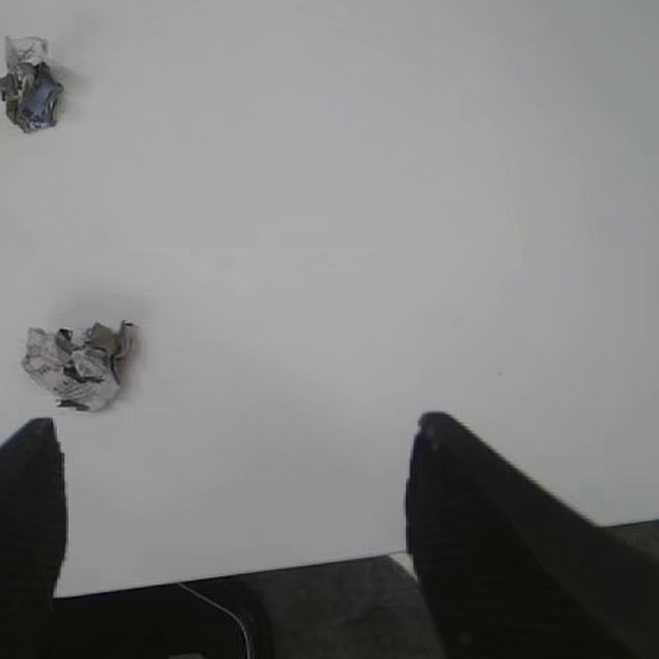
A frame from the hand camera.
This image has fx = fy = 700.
fingertips → the crumpled paper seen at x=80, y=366 ... 21 cm
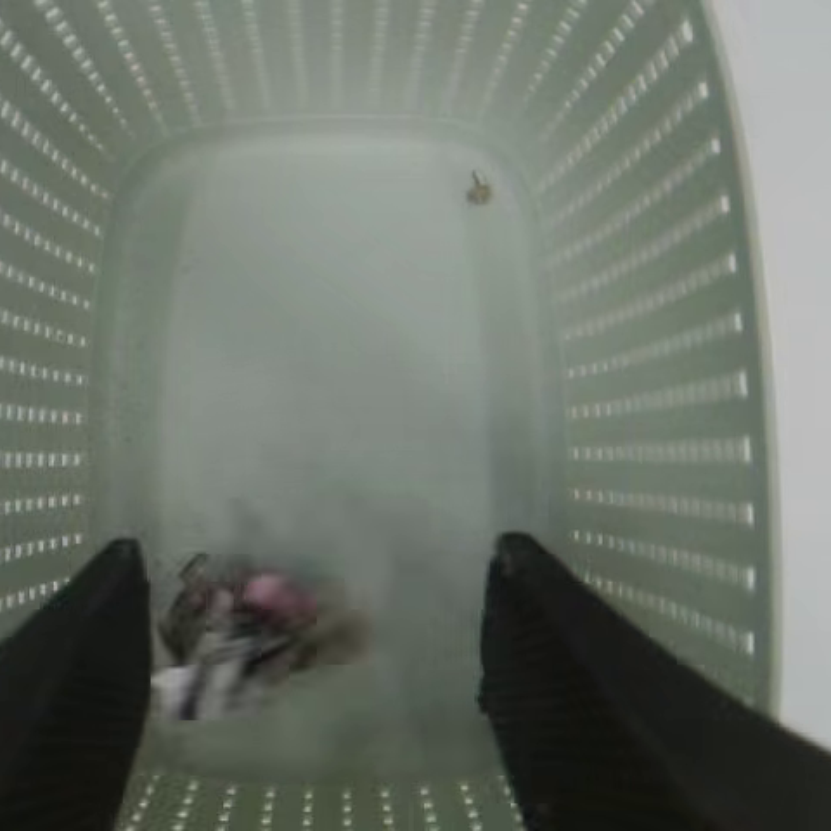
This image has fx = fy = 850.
fingertips → the crumpled paper scrap seen at x=250, y=632 ... 10 cm
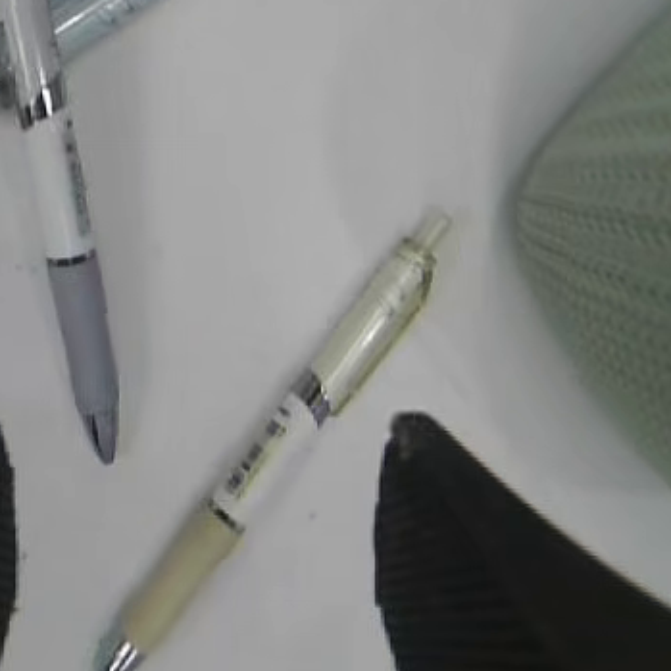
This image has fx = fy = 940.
fingertips → the white pen seen at x=41, y=149 ... 11 cm
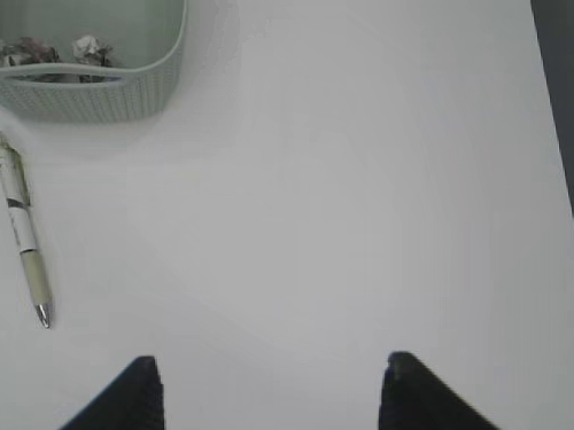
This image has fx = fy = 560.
fingertips → the cream pen seen at x=22, y=232 ... 33 cm
